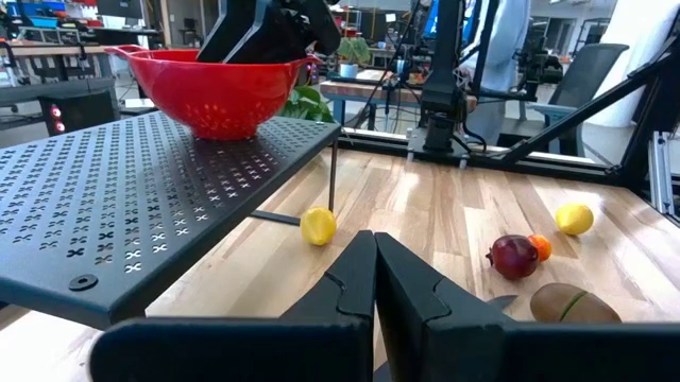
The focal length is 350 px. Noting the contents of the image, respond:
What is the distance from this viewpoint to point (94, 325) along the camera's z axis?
13.2 centimetres

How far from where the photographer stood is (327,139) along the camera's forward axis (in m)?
0.363

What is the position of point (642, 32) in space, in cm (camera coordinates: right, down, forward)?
(183.3, -98.8, 208.3)

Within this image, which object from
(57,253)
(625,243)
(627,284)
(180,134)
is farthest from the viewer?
(625,243)

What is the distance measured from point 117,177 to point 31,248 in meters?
0.087

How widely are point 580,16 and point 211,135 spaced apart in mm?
3826

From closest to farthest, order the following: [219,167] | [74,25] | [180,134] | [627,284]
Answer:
[219,167]
[180,134]
[627,284]
[74,25]

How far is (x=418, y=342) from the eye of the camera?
62mm

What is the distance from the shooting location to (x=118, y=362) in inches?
1.37

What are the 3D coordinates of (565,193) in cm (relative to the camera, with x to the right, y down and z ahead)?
(40.1, 0.0, 61.3)

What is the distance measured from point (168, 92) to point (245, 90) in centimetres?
5.9

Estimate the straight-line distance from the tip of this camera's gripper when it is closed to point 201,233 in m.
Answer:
0.108

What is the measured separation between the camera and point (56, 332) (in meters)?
0.282

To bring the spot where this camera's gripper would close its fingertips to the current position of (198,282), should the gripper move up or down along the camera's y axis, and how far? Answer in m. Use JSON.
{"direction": "down", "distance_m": 0.068}

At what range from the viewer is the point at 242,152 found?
0.295 m

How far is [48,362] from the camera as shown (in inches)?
9.91

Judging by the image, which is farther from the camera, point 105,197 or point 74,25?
point 74,25

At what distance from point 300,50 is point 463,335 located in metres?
0.313

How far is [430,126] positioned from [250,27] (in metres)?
0.463

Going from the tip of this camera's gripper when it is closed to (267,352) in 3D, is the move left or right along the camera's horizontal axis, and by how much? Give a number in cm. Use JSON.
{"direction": "left", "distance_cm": 1.8}

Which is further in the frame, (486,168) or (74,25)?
(74,25)

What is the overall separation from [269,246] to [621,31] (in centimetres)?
283.0

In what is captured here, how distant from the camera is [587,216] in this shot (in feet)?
1.530

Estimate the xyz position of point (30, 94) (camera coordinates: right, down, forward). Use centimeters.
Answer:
(-190.8, -60.5, 208.2)

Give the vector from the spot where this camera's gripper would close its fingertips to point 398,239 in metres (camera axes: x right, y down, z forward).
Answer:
(0.063, 0.040, 0.337)

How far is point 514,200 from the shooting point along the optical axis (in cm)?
57.3

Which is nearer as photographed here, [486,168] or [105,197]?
[105,197]
